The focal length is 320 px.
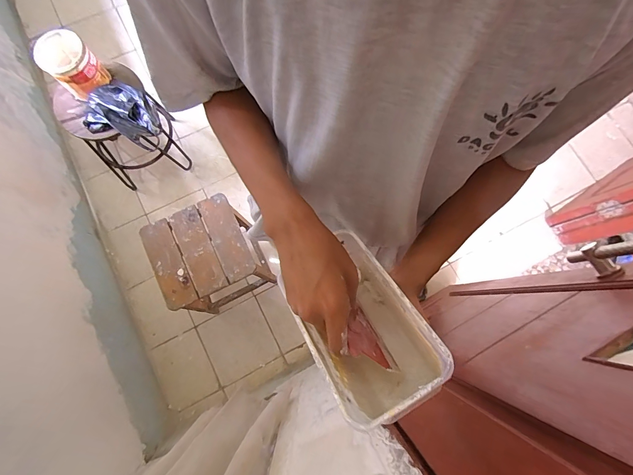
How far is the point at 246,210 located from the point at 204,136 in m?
0.53

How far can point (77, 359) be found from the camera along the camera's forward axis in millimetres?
1114

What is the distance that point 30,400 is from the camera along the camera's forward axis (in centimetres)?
94.5

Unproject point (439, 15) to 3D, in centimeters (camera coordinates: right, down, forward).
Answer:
(7.4, -13.4, 19.3)

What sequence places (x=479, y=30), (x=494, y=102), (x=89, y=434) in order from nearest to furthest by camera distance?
1. (x=479, y=30)
2. (x=494, y=102)
3. (x=89, y=434)

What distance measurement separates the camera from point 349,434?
567 millimetres

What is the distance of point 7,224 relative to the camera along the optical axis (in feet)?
3.51

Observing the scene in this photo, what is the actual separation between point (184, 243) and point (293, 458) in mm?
698

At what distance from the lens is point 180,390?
1.42m

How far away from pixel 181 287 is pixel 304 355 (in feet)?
2.28

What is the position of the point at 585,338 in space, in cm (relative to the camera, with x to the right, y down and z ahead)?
(41.3, 15.5, 48.8)

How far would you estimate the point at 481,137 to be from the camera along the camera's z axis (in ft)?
0.90

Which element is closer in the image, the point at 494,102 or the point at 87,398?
the point at 494,102

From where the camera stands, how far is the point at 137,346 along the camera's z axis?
1410mm

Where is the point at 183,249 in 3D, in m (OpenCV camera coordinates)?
(-0.427, 0.039, 1.024)

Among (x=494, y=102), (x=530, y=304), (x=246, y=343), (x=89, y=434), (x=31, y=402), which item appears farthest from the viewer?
(x=246, y=343)

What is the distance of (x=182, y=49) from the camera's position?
13.03 inches

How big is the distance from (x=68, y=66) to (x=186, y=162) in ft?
1.85

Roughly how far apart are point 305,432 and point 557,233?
154.5cm

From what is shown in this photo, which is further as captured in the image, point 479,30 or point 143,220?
point 143,220

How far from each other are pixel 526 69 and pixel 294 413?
901 millimetres

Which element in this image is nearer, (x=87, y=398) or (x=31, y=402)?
(x=31, y=402)

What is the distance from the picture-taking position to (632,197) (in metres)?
1.18
